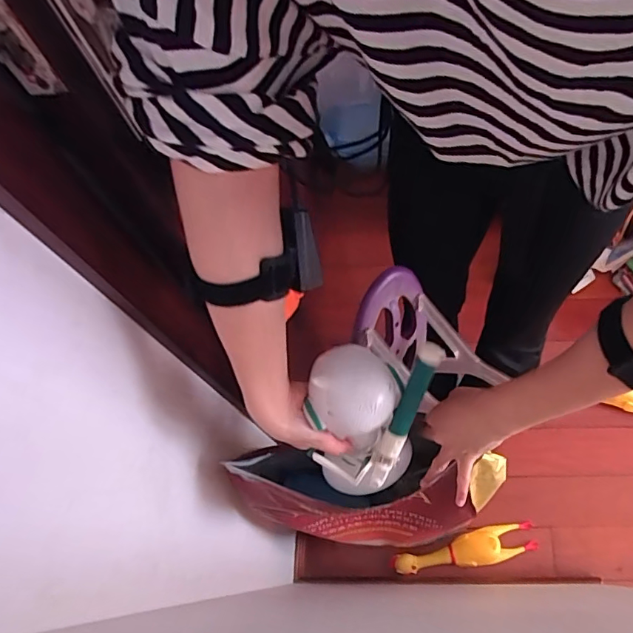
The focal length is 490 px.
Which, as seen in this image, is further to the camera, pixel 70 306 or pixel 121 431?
pixel 121 431

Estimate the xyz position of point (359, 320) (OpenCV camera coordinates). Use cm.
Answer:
(5.4, 1.1, 57.7)

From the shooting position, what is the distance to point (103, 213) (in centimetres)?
46.2

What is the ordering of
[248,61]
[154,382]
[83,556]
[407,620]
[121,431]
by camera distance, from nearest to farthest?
[248,61] → [83,556] → [121,431] → [154,382] → [407,620]

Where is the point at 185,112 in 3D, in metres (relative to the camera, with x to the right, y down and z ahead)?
(-0.067, -0.106, 0.312)

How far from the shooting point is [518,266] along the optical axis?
610mm

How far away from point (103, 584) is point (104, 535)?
4.1cm

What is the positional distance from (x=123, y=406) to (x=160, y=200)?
0.19 m

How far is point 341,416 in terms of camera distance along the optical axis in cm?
45.9

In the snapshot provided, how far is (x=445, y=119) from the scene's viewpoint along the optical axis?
0.33 m

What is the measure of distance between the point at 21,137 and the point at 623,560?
1.27 metres

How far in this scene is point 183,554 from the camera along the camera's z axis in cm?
55.1

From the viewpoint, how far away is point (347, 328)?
1174mm

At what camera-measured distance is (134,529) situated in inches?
18.18

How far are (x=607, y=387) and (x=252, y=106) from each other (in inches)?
12.31

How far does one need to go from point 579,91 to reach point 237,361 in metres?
0.31

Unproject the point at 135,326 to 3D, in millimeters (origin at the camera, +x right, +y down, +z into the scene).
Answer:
(-166, 18, 502)

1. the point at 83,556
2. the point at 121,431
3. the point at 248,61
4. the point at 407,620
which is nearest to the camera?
the point at 248,61

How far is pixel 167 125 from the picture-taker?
32.0cm

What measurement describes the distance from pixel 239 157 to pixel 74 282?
0.18m

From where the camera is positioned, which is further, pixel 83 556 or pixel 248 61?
pixel 83 556

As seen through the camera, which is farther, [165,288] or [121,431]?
[165,288]

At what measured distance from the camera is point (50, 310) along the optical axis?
0.40m
